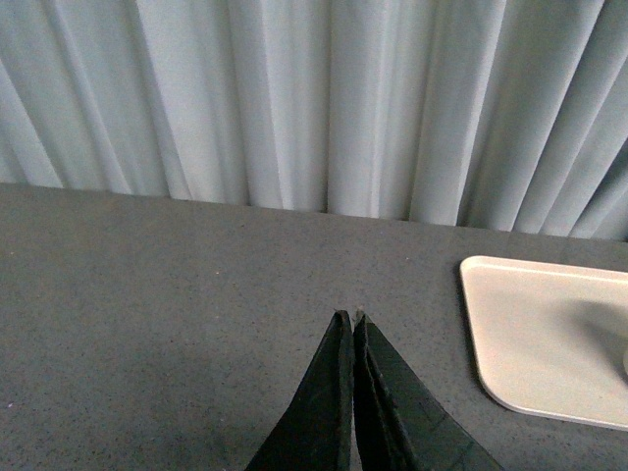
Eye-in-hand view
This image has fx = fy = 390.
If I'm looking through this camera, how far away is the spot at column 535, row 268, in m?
Roughly 0.506 metres.
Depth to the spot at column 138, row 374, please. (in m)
I'd estimate 0.364 metres.
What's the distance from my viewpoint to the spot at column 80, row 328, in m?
Roughly 0.412 metres.
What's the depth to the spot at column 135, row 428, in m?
Close to 0.319 metres.
